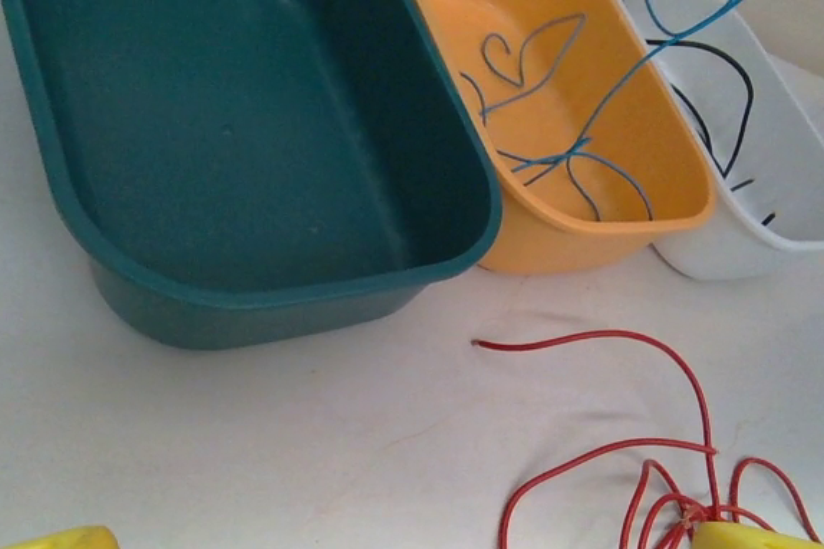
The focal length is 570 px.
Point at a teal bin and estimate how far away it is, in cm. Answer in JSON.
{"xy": [267, 168], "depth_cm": 26.8}
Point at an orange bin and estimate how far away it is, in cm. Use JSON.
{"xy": [551, 233], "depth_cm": 25.6}
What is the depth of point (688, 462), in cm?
31.0
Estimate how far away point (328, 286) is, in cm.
18.2
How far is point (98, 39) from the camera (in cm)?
25.7
